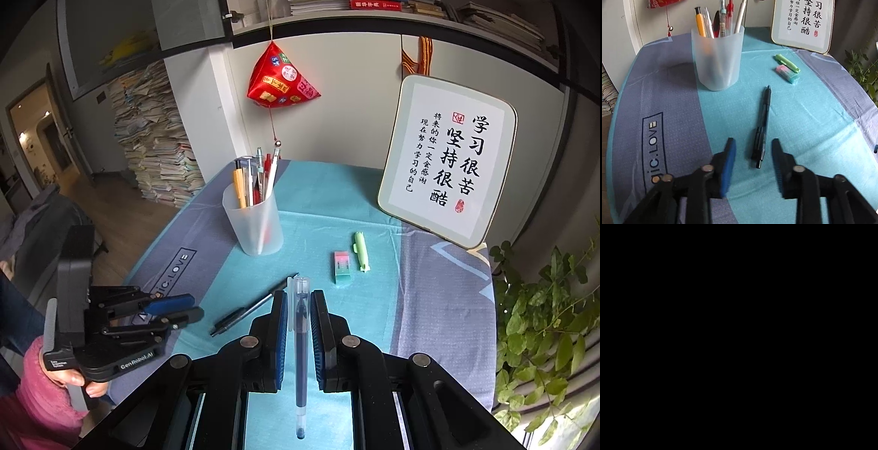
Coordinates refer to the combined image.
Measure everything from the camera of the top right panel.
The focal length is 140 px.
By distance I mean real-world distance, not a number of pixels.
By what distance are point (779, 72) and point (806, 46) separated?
0.174 metres

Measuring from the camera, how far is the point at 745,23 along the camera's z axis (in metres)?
0.579

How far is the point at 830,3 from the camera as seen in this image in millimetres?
255

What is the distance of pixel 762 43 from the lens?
334 millimetres

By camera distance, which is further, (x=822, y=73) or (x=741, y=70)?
(x=822, y=73)

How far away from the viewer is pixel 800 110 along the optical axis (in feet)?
0.691

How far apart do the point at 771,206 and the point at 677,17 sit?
2.292ft

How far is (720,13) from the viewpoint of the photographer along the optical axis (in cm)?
17.1

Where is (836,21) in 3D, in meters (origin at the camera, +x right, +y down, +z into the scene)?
(0.614, -0.595, 0.585)

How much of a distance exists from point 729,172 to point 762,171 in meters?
0.079

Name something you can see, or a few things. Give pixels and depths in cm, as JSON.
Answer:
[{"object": "pink-and-teal eraser", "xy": [787, 72], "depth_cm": 25.1}, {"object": "black pen", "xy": [765, 118], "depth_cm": 19.3}, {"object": "frosted pen cup", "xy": [718, 62], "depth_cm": 18.0}]

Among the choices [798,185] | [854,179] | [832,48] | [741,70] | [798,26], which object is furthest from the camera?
[832,48]

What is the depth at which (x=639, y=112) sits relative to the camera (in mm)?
187

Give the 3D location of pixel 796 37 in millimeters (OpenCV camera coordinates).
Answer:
(155, -211, 325)

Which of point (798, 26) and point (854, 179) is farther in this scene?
point (798, 26)

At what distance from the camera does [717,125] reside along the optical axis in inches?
7.38

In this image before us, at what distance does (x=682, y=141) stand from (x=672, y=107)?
61mm

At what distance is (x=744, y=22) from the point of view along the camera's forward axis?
57.6cm
